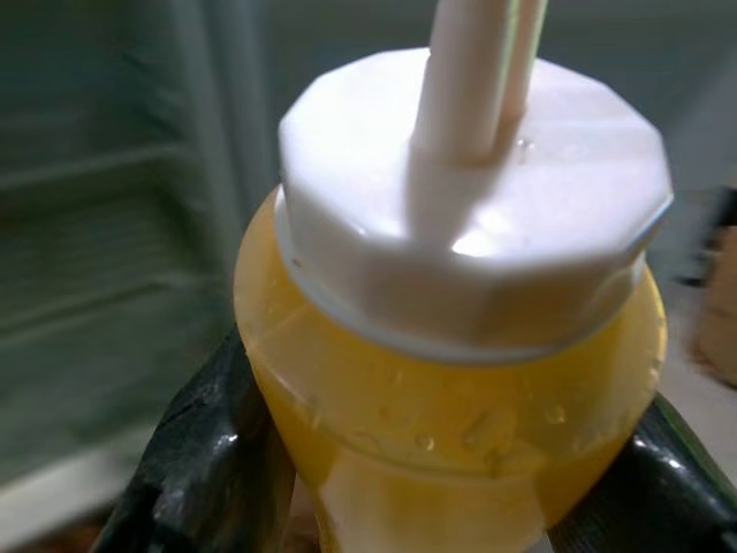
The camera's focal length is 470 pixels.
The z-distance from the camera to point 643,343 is 6 centimeters.
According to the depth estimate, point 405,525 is 6 centimeters from the camera.
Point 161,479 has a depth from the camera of 6 centimeters.
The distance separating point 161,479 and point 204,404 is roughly 1 centimeter.
